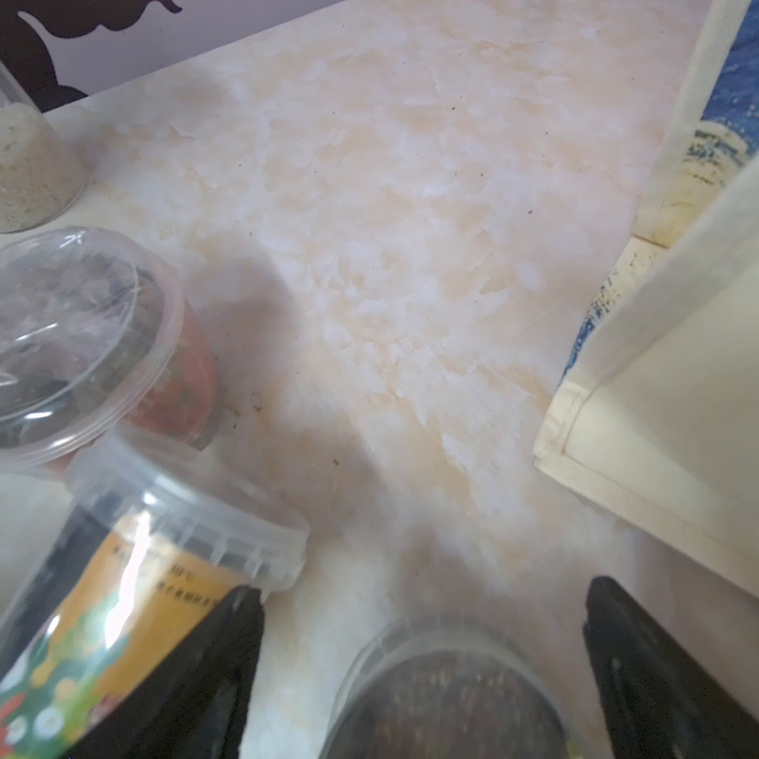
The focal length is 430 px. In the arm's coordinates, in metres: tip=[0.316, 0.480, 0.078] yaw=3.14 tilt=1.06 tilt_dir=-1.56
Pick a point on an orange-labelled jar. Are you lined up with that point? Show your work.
Orange-labelled jar: pixel (128, 591)
Spot straight below the gripper: (434, 634)
Error right in the image: about -0.069 m
Error up in the image: about 0.004 m
Image right, in the arm's axes = (cos(yaw), sin(yaw)) = (cos(3.14), sin(3.14)) = (-1.000, 0.002)
Image up, in the arm's axes = (-sin(yaw), cos(yaw)) = (-0.002, -1.000)
Move = error right * image right + error up * image up = -0.069 * (-1.000, 0.002) + 0.004 * (-0.002, -1.000) = (0.069, -0.004) m
New position = tip + move = (0.316, 0.480) + (0.069, -0.004) = (0.385, 0.476) m
Length of the move = sqrt(0.069^2 + (-0.004)^2) = 0.069 m
Lined up (within 0.02 m)? 0.069 >= 0.02, so no
